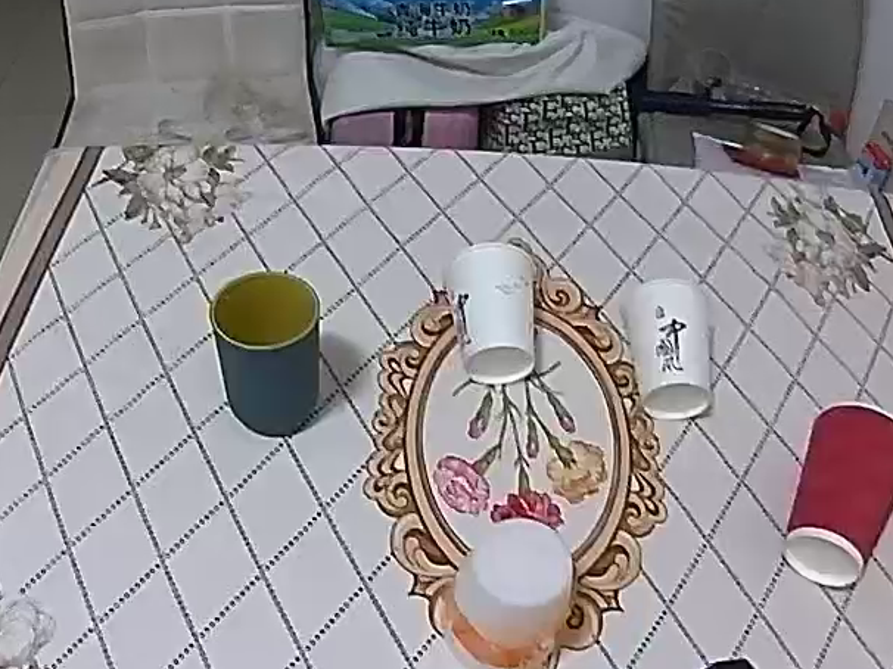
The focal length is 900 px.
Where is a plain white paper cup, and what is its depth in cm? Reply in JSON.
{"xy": [491, 288], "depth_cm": 65.9}
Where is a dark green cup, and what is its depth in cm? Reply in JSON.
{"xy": [261, 320], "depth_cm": 61.7}
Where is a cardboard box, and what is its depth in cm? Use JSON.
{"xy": [475, 8], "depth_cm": 123.7}
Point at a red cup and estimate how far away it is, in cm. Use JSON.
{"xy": [859, 453], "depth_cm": 54.1}
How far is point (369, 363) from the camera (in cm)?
69.5
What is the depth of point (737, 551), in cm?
58.4
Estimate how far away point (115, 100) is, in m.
1.436
